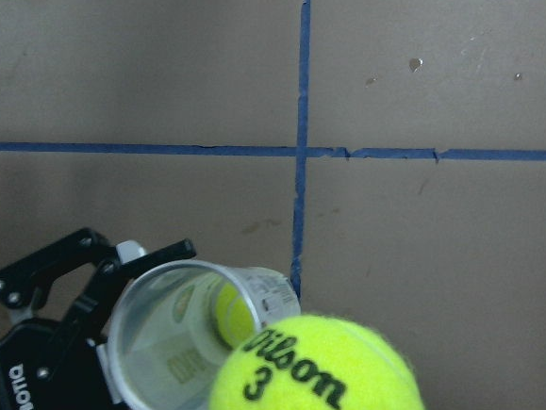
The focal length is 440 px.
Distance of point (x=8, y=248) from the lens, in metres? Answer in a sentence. Seen from the camera, point (x=8, y=248) lies at a depth of 0.456 metres.
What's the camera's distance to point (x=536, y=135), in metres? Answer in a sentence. Point (x=536, y=135) sits 0.398 metres from the camera.
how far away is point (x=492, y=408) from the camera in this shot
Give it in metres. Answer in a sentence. In this image, the depth of point (x=492, y=408) is roughly 0.367 metres.
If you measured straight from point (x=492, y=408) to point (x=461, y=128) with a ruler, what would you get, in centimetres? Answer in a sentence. Point (x=492, y=408) and point (x=461, y=128) are 24.7 centimetres apart.
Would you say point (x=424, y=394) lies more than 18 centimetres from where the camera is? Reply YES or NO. YES
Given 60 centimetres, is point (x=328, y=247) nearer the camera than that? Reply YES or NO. YES
